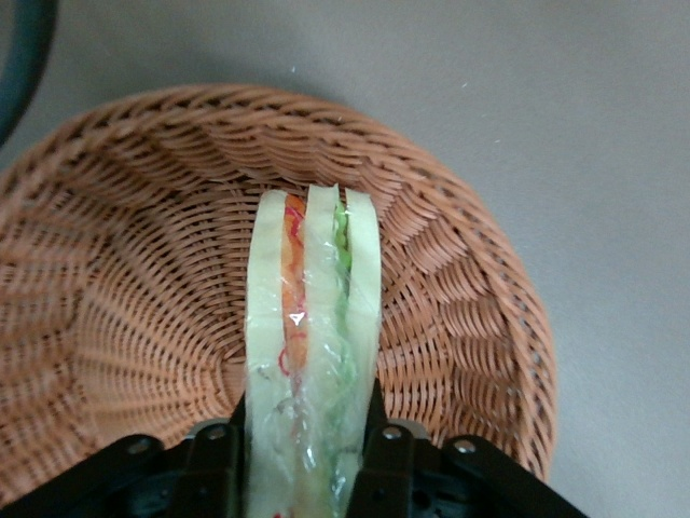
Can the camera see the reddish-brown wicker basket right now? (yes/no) Yes
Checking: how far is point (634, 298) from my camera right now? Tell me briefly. Roughly 229 mm from the viewpoint.
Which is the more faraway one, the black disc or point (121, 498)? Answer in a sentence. I can't see the black disc here.
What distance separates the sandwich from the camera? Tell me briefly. 129 mm.
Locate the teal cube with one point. I can't tell, because I don't see any teal cube.
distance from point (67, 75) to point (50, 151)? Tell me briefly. Somewhere around 73 mm.
